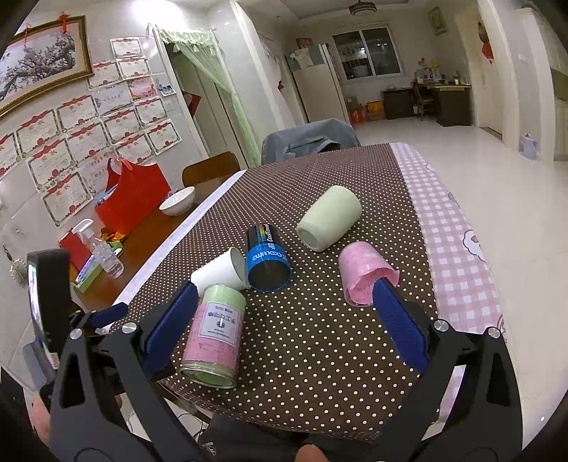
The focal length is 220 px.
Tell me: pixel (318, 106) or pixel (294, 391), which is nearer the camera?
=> pixel (294, 391)
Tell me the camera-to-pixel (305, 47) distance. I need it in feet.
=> about 9.9 ft
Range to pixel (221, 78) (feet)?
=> about 6.3 ft
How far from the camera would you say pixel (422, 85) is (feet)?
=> about 9.9 ft
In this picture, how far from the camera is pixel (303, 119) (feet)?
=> about 11.2 ft
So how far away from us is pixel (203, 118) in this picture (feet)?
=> about 7.5 ft
